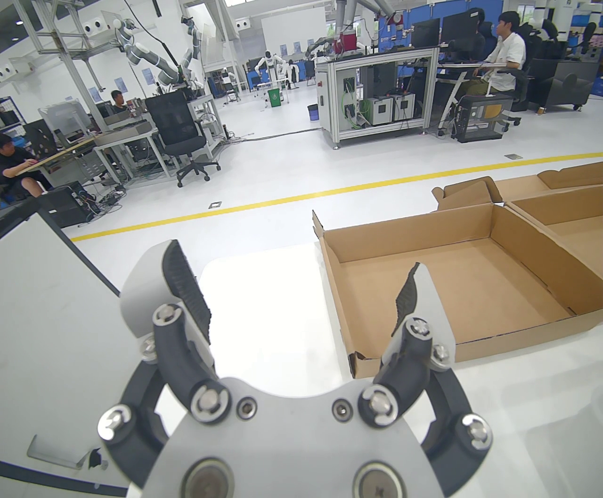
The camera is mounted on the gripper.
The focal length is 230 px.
Guess how far the surface at x=422, y=12 is from the lens. (Unit: m)
Around 2.60 m
Guess how far the surface at x=301, y=137 is from the lens. (Unit: m)
Around 3.45 m
Guess how far the surface at x=473, y=342 is from the lens. (Unit: m)
Around 0.22 m
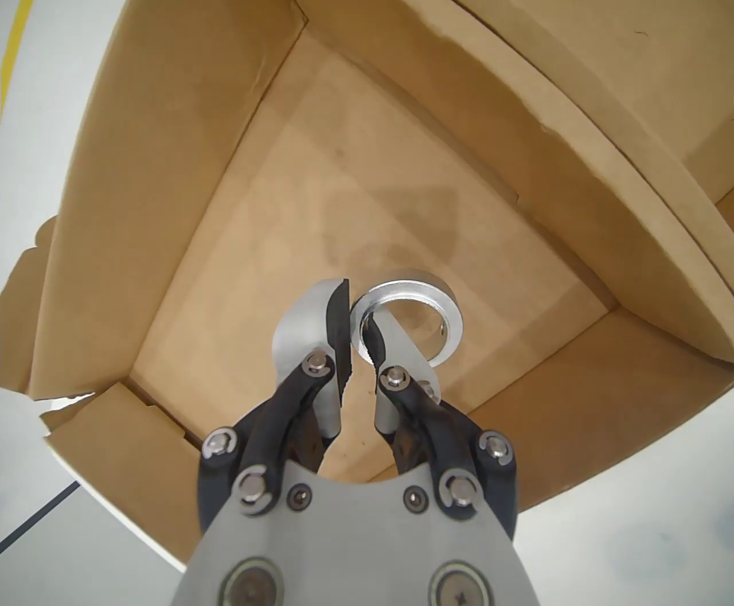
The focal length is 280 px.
Guess how far the surface at x=216, y=496 is from the lens. (Unit: m)
Around 0.06 m
Guess how far the surface at x=592, y=307 is from the lens. (Unit: m)
Around 0.13 m
Guess how far the surface at x=355, y=465 is from the lens. (Unit: m)
Around 0.20 m
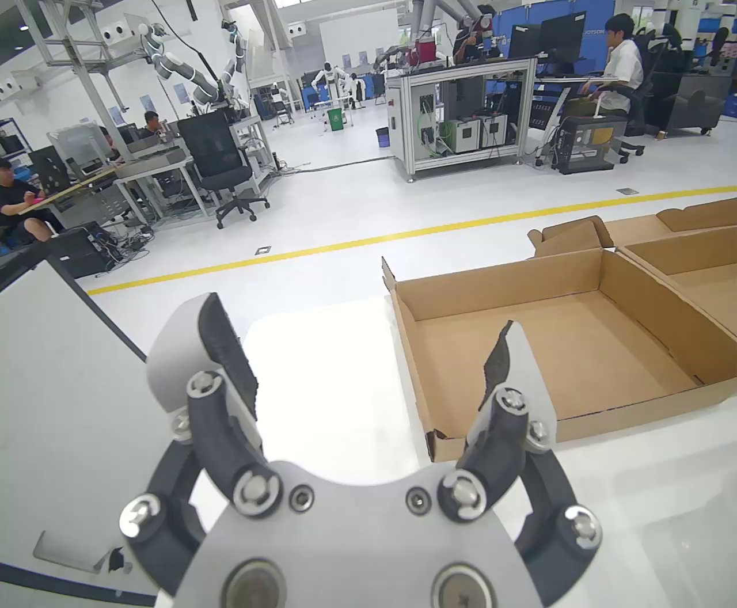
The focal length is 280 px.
Guess how far the surface at x=428, y=194 is from the lens. (Unit: m)
Around 2.53 m
Guess how far the surface at x=509, y=54 is from the lens. (Unit: m)
Around 2.59 m
Guess how far the surface at x=304, y=392 is from the lens. (Unit: m)
Around 0.37 m
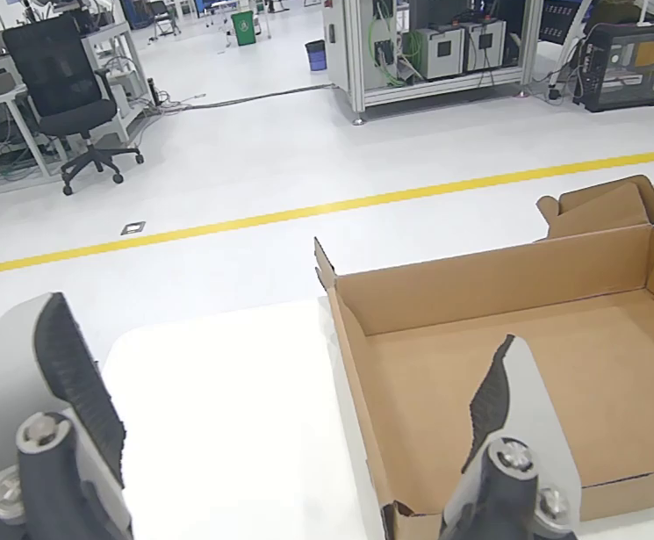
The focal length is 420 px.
Guess how far the surface at x=491, y=122 is from the lens. (Unit: m)
Around 2.79 m
Guess how far the surface at x=65, y=286 is from the lens. (Unit: m)
Around 1.86 m
Guess how far the surface at x=399, y=108 is from the lens. (Unit: m)
Around 3.16 m
